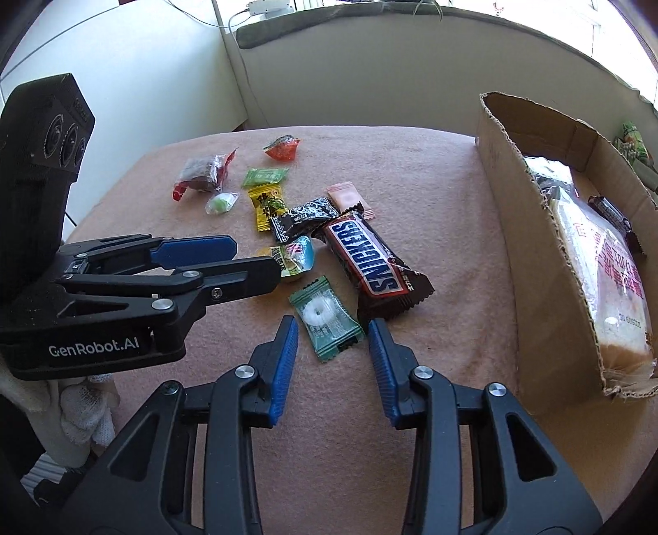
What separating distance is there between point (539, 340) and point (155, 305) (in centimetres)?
14.5

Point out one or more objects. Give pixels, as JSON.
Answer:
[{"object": "green clear-windowed mint packet", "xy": [327, 323]}]

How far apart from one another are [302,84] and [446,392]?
74.5 cm

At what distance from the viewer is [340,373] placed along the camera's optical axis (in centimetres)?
11.5

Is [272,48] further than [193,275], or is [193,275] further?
[272,48]

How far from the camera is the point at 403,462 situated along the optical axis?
0.269 feet

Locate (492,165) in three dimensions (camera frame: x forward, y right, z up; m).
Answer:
(0.157, 0.126, 0.073)

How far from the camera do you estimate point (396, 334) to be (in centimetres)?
12.3

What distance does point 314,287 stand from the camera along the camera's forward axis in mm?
145

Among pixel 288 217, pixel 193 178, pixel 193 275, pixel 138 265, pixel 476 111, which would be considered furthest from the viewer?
pixel 476 111

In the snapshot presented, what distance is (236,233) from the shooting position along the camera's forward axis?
191 mm

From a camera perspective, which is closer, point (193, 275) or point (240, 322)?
point (193, 275)

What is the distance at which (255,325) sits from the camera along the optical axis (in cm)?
14.0

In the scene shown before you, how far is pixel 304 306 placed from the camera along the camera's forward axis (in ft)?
0.457

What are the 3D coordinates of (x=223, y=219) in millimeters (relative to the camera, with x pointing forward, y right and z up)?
(204, -92, 34)

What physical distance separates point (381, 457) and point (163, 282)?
11.5 centimetres

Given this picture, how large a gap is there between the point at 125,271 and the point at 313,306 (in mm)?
117

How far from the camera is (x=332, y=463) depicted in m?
0.087
